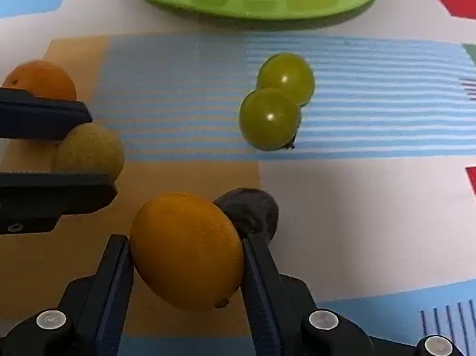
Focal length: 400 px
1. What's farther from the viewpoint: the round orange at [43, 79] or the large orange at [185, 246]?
the round orange
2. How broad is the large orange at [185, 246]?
0.031 meters
